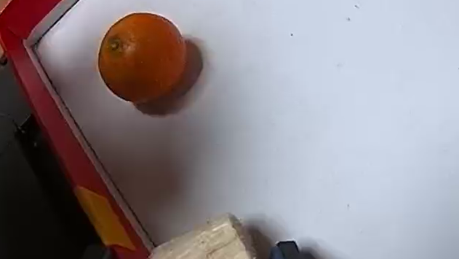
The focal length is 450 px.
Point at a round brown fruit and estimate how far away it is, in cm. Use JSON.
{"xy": [142, 47], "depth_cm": 14.6}
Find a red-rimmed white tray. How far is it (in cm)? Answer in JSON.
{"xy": [433, 24], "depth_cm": 13.0}
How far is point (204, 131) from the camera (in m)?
0.150
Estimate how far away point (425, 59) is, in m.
0.126
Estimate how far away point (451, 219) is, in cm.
10.6
